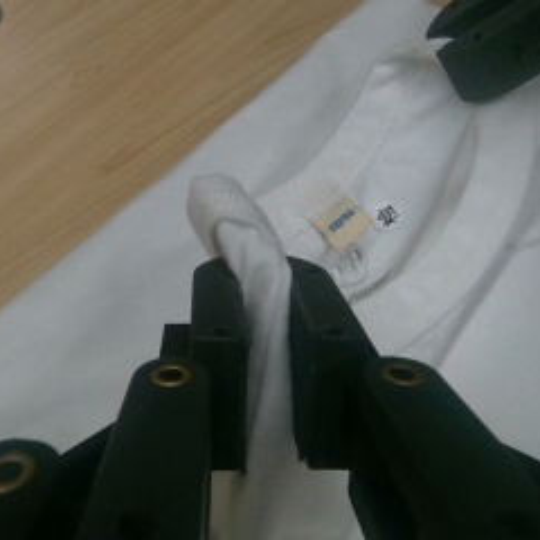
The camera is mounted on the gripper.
Query: Planning a pinch grasp on the tan neck label near (343, 223): how wide is it?
Result: 15 millimetres
Query: Find the distance between the tan neck label near (343, 223) and the camera.
Result: 161 millimetres
